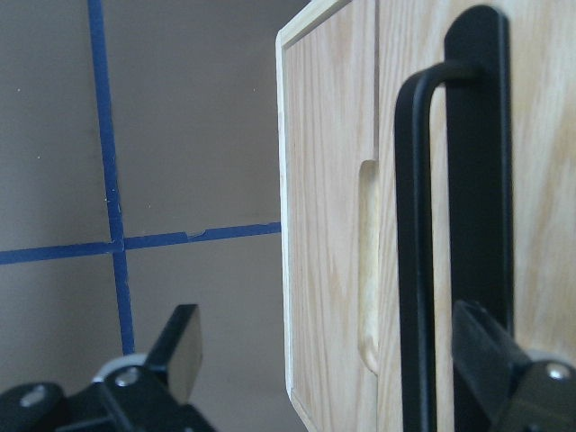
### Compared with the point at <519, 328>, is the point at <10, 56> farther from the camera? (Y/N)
Y.

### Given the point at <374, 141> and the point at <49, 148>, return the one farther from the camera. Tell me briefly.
The point at <49, 148> lies farther out.

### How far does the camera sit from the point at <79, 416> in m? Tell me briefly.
Roughly 0.095 meters.

